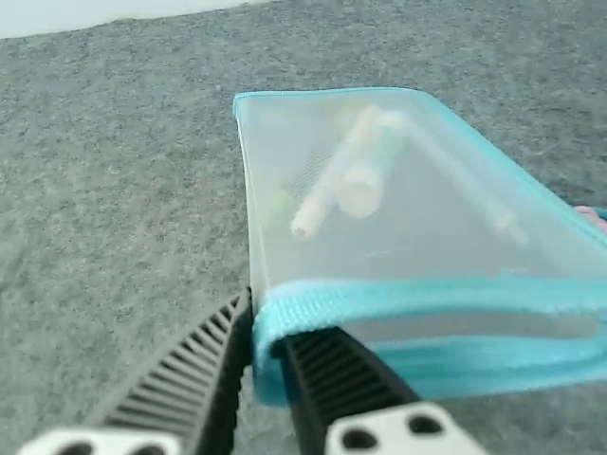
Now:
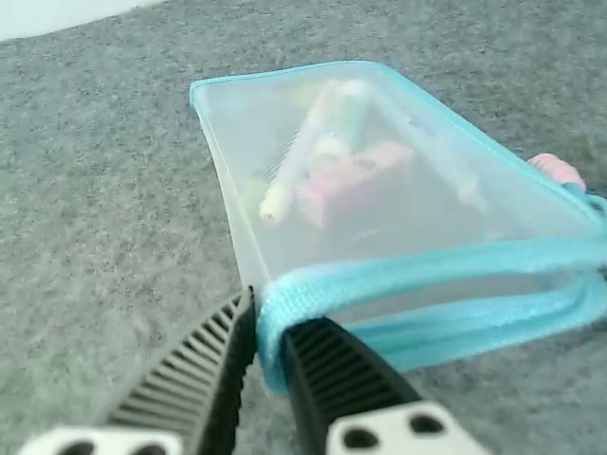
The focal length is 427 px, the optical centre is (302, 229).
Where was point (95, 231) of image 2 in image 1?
[188, 214]
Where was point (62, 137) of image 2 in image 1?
[164, 119]
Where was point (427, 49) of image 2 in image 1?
[534, 83]
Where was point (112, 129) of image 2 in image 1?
[212, 118]
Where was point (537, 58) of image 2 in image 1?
out of view
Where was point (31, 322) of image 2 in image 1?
[122, 291]
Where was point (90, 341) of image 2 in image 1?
[175, 319]
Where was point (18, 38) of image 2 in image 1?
[129, 17]
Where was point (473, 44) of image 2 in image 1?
[584, 84]
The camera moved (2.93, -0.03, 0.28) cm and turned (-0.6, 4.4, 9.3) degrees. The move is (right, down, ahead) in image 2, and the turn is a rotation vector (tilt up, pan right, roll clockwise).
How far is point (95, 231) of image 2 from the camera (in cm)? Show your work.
In image 1: (188, 214)
Lens distortion: small
Corrected for the turn = (188, 214) rotated by (0.6, -4.4, -9.3) degrees = (151, 231)
Disparity in x = 151 - 95 = 56 px
Pixels from centre = 151 - 302 = -151 px
Depth = (focal length * move right - pixels from centre * move ahead) / disparity = (427 * 2.93 - (-151) * 0.28) / 56 = (1251.11 - (-42.28)) / 56 = 1293.39 / 56 = 23.1 cm
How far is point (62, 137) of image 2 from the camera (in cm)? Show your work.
In image 1: (164, 119)
Lens distortion: small
Corrected for the turn = (164, 119) rotated by (0.6, -4.4, -9.3) degrees = (109, 138)
Disparity in x = 109 - 62 = 47 px
Pixels from centre = 109 - 302 = -193 px
Depth = (focal length * move right - pixels from centre * move ahead) / disparity = (427 * 2.93 - (-193) * 0.28) / 47 = (1251.11 - (-54.04)) / 47 = 1305.15 / 47 = 27.8 cm
